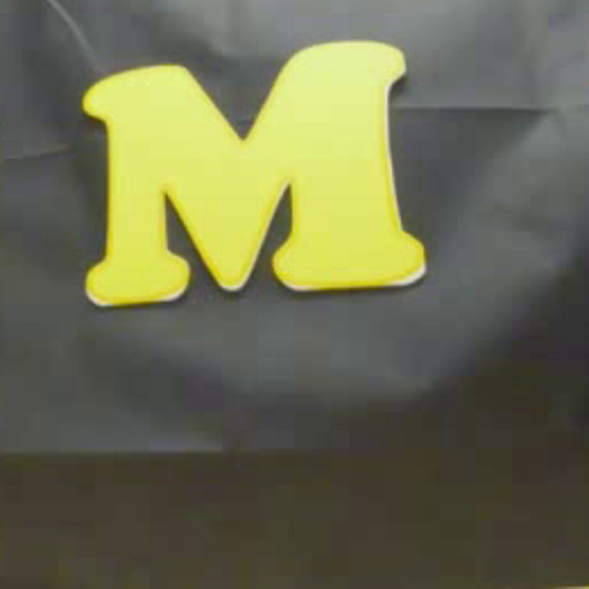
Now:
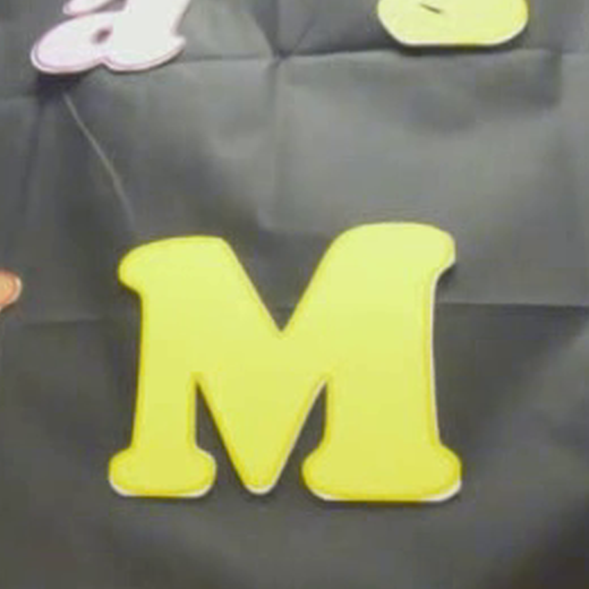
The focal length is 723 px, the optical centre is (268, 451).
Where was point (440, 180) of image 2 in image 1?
[388, 7]
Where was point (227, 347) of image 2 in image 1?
[192, 159]
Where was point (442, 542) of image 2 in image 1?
[413, 325]
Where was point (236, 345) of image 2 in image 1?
[201, 157]
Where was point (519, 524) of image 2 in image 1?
[485, 304]
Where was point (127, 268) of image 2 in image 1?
[91, 100]
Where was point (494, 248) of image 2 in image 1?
[443, 61]
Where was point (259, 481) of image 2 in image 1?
[232, 277]
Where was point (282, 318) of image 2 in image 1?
[243, 129]
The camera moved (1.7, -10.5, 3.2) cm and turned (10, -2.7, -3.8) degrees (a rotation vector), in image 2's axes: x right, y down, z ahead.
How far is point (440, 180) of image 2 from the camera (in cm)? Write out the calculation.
Match in image 1: (388, 7)
Lens distortion: too large to triangulate
Depth ≈ 73.8 cm
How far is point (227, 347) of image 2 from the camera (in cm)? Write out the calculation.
Match in image 1: (192, 159)
Lens distortion: too large to triangulate
Depth ≈ 76.0 cm
